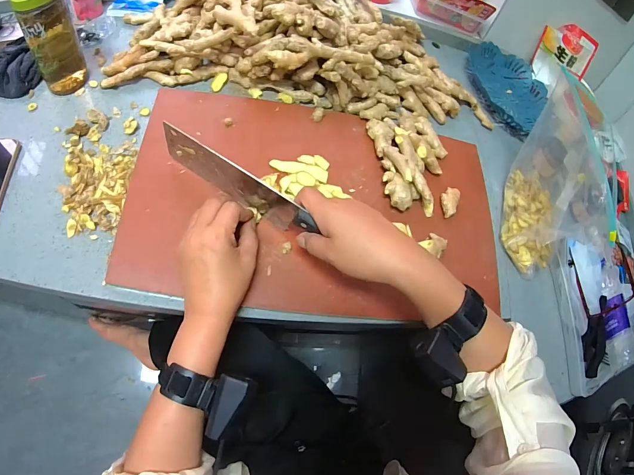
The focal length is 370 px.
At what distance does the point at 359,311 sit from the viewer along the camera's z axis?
1.456 feet

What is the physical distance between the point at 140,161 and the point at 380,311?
0.364 m

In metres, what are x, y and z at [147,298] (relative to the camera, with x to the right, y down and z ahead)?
(-0.189, 0.073, 0.380)

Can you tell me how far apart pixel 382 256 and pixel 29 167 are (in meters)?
0.475

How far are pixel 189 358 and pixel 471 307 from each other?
276 millimetres

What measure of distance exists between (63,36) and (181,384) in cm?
47.7

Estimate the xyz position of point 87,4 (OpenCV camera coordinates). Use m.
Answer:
(-0.398, -0.434, 0.467)

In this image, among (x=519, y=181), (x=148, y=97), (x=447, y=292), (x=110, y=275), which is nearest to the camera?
(x=447, y=292)

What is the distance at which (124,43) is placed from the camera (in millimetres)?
520

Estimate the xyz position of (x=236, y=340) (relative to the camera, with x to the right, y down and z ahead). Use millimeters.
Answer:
(-112, 150, 507)

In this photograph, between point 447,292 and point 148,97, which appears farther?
point 148,97

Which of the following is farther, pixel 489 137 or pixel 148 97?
pixel 489 137

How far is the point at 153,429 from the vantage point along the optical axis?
11.70 inches

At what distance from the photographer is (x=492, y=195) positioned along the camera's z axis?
568mm

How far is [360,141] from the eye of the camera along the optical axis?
52.3 cm

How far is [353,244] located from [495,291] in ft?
0.978

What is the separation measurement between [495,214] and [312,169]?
0.323 m

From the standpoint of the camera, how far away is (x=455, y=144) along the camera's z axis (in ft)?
1.832

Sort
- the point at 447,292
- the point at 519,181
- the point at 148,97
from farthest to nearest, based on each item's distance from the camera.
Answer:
the point at 519,181, the point at 148,97, the point at 447,292

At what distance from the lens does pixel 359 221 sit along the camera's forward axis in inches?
13.33

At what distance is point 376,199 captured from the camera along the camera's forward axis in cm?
49.2

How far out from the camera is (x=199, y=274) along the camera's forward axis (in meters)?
0.344

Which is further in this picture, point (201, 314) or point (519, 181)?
point (519, 181)
